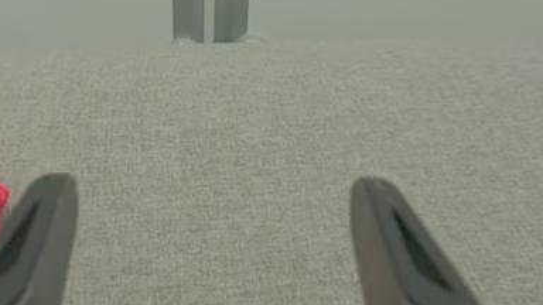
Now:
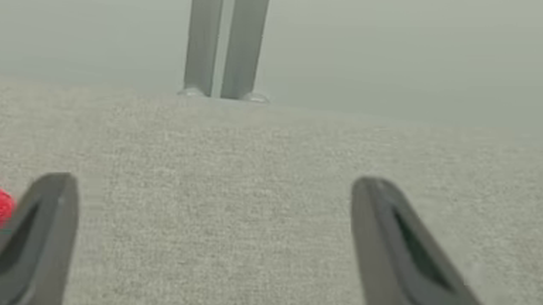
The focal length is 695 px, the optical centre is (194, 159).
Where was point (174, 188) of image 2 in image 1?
[175, 147]
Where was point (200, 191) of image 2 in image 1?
[203, 147]
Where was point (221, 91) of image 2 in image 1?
[214, 35]
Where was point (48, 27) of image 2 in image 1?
out of view
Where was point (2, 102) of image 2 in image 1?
out of view
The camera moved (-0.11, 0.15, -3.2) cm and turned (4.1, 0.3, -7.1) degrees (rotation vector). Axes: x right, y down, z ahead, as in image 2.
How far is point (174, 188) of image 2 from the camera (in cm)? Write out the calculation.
Match in image 1: (175, 147)
Lens distortion: small
With the camera's turn undone = (175, 147) rotated by (-4.1, -0.3, 7.1) degrees = (170, 194)
Shift in y = 194 - 188 = 6 px, too small to triangulate
Depth: about 34.8 cm
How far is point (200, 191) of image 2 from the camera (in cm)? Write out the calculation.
Match in image 1: (203, 147)
Lens distortion: small
With the camera's turn undone = (203, 147) rotated by (-4.1, -0.3, 7.1) degrees = (198, 198)
Shift in y = 198 - 191 = 7 px, too small to triangulate
Depth: about 34.8 cm
